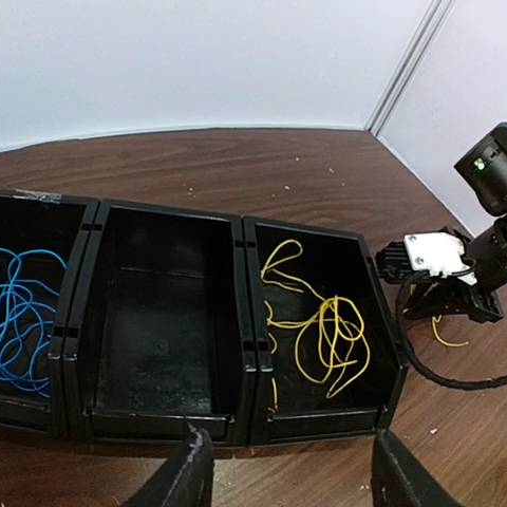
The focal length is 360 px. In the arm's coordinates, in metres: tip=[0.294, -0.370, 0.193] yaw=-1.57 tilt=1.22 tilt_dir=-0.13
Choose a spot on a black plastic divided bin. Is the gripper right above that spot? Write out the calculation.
Black plastic divided bin: pixel (335, 263)
Where the gripper would land: (209, 501)
Offset right in the picture ~ 0.089 m
Offset up in the picture ~ 0.220 m
Picture right, in the arm's axes = (cos(yaw), sin(yaw)) = (cos(-1.57), sin(-1.57)) = (0.001, -1.000)
Picture up, in the arm's axes = (-sin(yaw), cos(yaw)) = (1.000, 0.001)
Move = offset right * picture right + offset up * picture up = 0.089 * (0.001, -1.000) + 0.220 * (1.000, 0.001) = (0.220, -0.089) m
Goal = tip + move = (0.294, -0.370) + (0.220, -0.089) = (0.514, -0.459) m
Length of the move = sqrt(0.220**2 + (-0.089)**2) = 0.237 m
Lined up (within 0.02 m)? 0.237 >= 0.02, so no
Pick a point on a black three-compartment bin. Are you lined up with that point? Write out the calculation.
Black three-compartment bin: pixel (161, 359)
Where the gripper would land: (209, 501)
Offset right in the picture ~ -0.054 m
Offset up in the picture ~ 0.108 m
Picture right, in the arm's axes = (cos(yaw), sin(yaw)) = (cos(-1.57), sin(-1.57)) = (0.001, -1.000)
Picture up, in the arm's axes = (-sin(yaw), cos(yaw)) = (1.000, 0.001)
Move = offset right * picture right + offset up * picture up = -0.054 * (0.001, -1.000) + 0.108 * (1.000, 0.001) = (0.108, 0.054) m
Goal = tip + move = (0.294, -0.370) + (0.108, 0.054) = (0.402, -0.316) m
Length of the move = sqrt(0.108**2 + 0.054**2) = 0.121 m
Lined up (within 0.02 m)? 0.121 >= 0.02, so no
